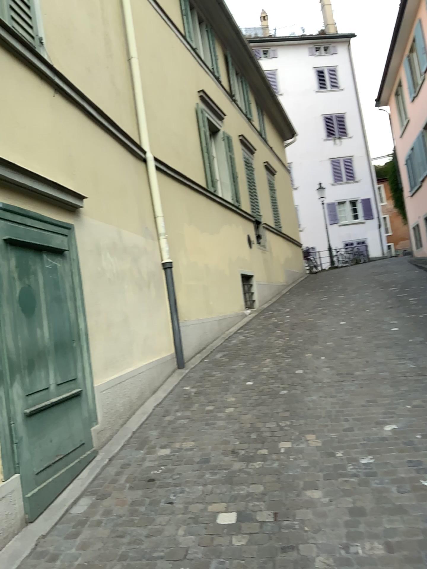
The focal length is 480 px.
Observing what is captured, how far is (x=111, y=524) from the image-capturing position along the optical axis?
2721mm

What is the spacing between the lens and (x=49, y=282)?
3410 millimetres

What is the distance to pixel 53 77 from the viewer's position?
3.96 m

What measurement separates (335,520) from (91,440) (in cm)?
199

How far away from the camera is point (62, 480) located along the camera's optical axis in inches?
125

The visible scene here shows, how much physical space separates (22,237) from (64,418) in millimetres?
1284

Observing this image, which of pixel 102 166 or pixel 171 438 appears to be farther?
pixel 102 166

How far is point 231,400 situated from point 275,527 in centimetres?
215

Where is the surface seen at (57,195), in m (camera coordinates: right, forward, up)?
(-1.21, 3.69, 0.68)

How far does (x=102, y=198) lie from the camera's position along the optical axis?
183 inches

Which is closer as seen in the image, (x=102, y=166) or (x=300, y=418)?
(x=300, y=418)

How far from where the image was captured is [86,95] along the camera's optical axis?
4809 mm

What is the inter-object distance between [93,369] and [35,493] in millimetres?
1187

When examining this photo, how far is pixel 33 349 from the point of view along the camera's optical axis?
3104 mm

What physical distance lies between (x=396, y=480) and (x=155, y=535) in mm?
1408

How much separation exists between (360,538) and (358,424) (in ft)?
4.62

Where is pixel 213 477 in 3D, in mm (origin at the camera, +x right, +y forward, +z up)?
(-5, 3090, -1266)

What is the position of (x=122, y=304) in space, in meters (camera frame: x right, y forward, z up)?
(-0.92, 4.75, -0.22)

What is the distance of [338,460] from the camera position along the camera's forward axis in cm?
311

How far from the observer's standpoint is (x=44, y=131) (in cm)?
368
